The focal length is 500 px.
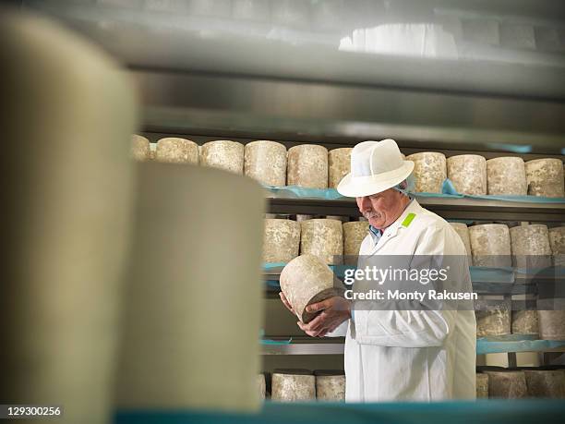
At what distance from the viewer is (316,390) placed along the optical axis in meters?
2.27

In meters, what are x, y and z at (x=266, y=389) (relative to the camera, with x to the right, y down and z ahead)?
(-0.08, 0.84, 2.37)

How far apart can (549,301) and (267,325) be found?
149cm

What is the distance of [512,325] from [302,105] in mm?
2596

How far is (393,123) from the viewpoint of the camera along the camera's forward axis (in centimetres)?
28

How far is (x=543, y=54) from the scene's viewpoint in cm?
29

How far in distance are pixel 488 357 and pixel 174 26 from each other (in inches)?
119

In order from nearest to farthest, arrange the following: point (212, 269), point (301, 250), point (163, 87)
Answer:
point (212, 269) → point (163, 87) → point (301, 250)

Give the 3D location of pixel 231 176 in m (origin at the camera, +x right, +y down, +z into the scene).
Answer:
(-0.03, -0.02, 0.25)

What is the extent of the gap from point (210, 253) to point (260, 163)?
6.84 ft

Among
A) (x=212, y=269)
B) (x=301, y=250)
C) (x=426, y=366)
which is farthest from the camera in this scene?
(x=301, y=250)

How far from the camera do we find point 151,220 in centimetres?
22

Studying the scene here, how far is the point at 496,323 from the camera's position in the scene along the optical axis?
2461 millimetres

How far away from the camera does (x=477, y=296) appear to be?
2510 millimetres

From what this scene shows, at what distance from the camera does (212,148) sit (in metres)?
2.31

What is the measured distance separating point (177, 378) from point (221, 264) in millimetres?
55

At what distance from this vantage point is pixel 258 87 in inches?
11.5

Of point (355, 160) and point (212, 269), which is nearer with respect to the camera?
point (212, 269)

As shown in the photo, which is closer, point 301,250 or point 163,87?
point 163,87

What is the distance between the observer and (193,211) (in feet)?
0.76

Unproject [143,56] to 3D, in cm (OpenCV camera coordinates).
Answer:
(-8, -9, 28)

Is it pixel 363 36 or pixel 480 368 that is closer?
pixel 363 36

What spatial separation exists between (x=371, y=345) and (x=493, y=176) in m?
1.24
